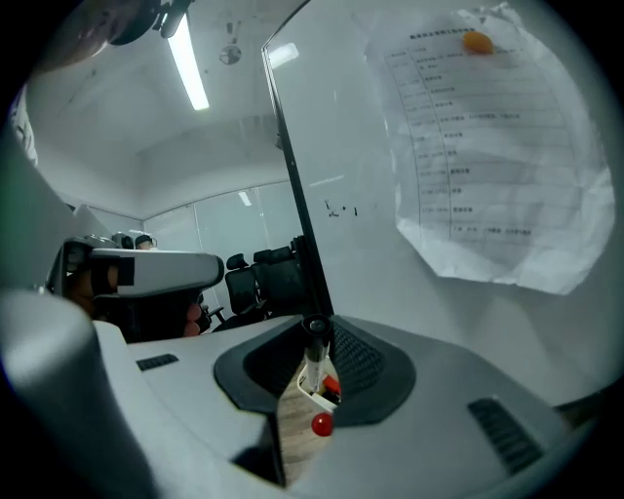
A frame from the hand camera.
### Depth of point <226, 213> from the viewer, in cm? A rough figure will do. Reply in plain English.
Around 230 centimetres.

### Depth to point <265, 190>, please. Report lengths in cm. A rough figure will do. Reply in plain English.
Maybe 250 centimetres.

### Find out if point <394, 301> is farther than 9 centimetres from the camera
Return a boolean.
true

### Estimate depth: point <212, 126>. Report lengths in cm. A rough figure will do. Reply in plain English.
It's roughly 197 centimetres from the lens.

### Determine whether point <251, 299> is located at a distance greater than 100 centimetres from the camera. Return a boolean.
true

